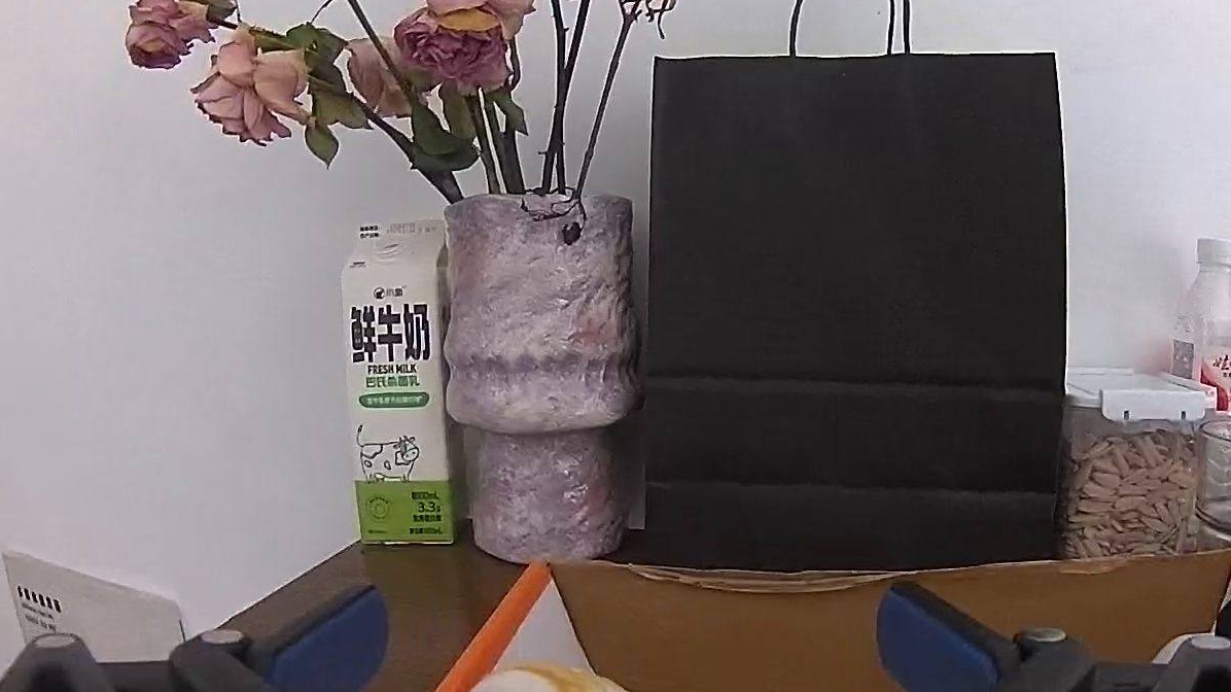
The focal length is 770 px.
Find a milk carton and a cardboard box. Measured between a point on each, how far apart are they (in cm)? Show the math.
Milk carton: pixel (396, 266), depth ≈ 51.0 cm
Cardboard box: pixel (763, 665), depth ≈ 31.0 cm
Difference across the image ≈ 30.0 cm
Depth difference = 51.0 − 31.0 = 20.0 cm
Total distance = √(difference across the image² + depth difference²) = √(30.0² + 20.0²) = 36.1 cm
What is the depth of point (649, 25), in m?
0.525
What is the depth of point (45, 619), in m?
0.821
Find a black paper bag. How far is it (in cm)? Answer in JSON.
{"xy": [854, 326], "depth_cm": 43.0}
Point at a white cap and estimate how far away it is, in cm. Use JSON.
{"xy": [1215, 251], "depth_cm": 42.6}
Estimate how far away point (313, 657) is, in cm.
11.0
